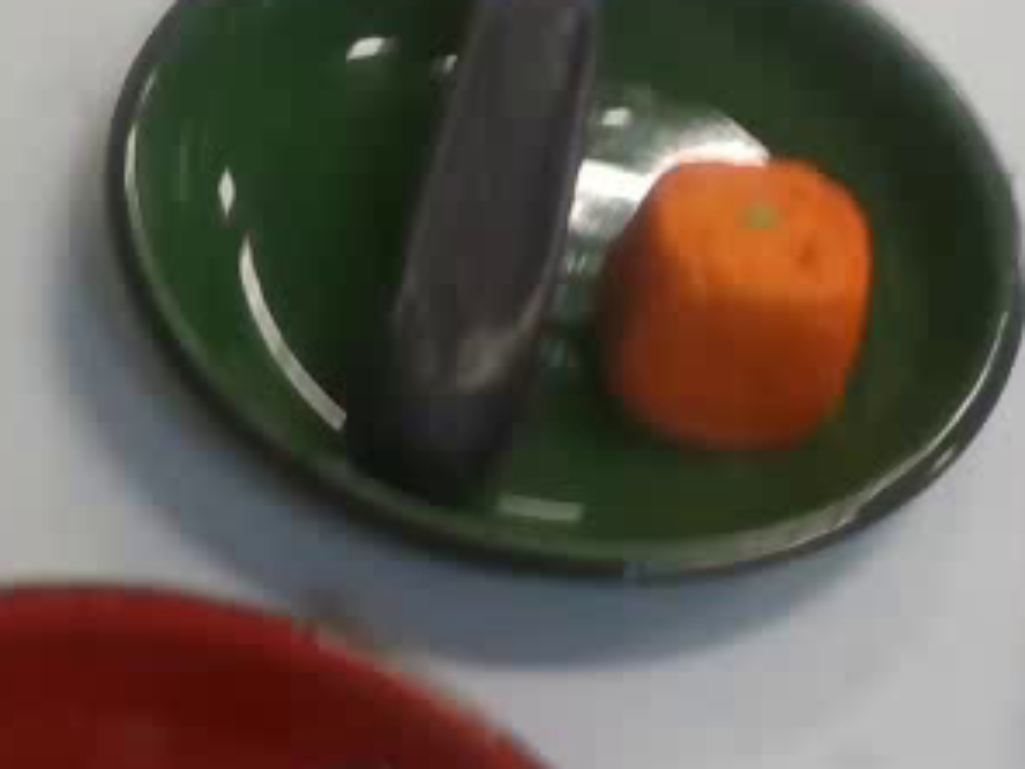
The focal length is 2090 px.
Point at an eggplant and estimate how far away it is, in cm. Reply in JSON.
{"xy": [483, 244], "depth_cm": 47.7}
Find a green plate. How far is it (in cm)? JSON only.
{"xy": [285, 88], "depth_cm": 54.5}
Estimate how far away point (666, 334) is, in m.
0.48
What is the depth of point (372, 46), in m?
0.56
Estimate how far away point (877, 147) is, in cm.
55.1
